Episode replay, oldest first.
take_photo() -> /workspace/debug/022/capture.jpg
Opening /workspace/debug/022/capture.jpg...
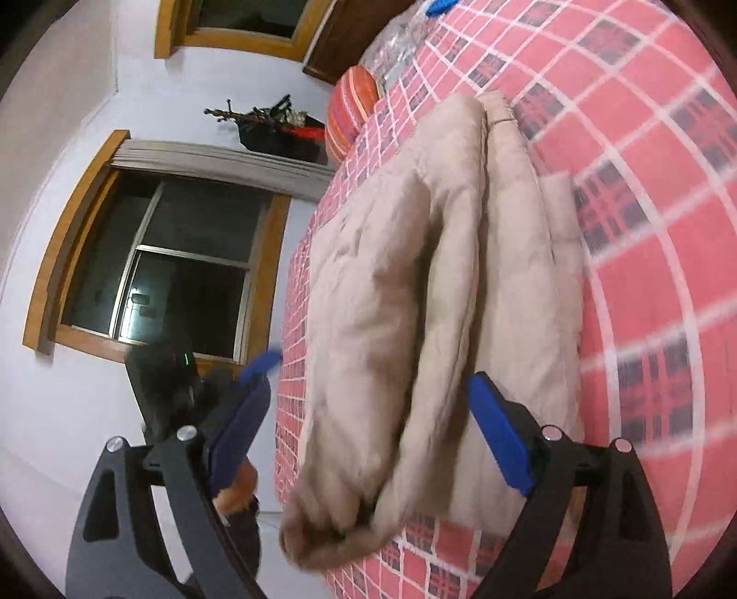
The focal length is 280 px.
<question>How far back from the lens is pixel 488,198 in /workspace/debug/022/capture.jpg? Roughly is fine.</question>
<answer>15 cm</answer>
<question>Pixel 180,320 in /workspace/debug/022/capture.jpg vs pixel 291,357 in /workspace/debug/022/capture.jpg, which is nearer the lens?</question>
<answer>pixel 291,357 in /workspace/debug/022/capture.jpg</answer>
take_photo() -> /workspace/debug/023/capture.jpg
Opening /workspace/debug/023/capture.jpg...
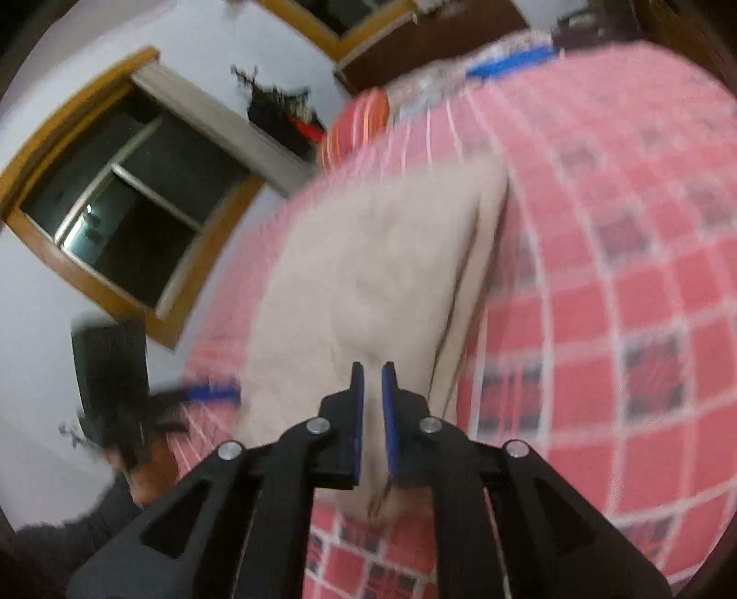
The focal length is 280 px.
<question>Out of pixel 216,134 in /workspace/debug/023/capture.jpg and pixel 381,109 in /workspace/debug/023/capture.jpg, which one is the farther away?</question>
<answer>pixel 216,134 in /workspace/debug/023/capture.jpg</answer>
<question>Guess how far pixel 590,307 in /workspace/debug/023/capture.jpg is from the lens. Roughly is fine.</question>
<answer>14 cm</answer>
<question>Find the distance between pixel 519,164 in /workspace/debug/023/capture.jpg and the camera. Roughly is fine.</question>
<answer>23 cm</answer>
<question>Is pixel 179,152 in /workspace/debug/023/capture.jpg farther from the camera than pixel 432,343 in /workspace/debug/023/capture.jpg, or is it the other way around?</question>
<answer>pixel 179,152 in /workspace/debug/023/capture.jpg</answer>
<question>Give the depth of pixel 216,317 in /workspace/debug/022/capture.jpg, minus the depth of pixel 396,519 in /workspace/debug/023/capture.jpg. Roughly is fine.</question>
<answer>157 cm</answer>
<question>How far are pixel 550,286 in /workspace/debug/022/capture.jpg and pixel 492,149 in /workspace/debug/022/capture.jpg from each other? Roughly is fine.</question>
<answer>10 cm</answer>
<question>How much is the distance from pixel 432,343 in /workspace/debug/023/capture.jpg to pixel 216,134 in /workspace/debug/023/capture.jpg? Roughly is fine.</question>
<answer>233 cm</answer>
